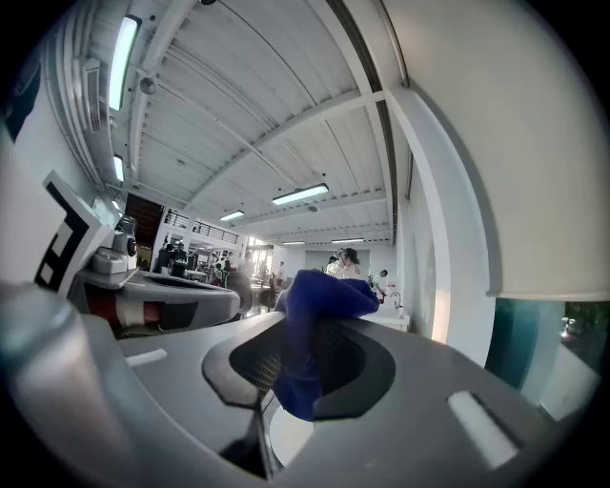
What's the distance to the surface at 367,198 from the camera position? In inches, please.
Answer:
Somewhere near 108.5 in.
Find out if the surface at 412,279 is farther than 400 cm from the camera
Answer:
No.
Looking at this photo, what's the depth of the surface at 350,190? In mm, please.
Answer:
Roughly 2800 mm from the viewpoint.
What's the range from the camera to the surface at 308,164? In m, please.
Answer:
It's about 2.271 m away.
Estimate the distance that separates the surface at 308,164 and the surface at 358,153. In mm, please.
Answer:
My estimate is 840 mm.
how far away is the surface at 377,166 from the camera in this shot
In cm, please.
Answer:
Approximately 204.4 cm.
